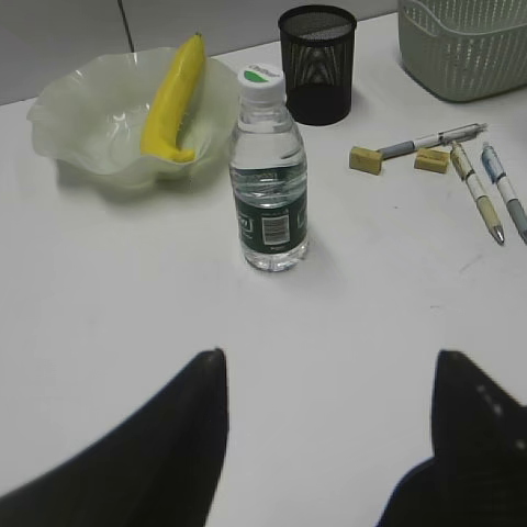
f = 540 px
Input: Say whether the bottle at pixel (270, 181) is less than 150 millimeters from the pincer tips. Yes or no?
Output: No.
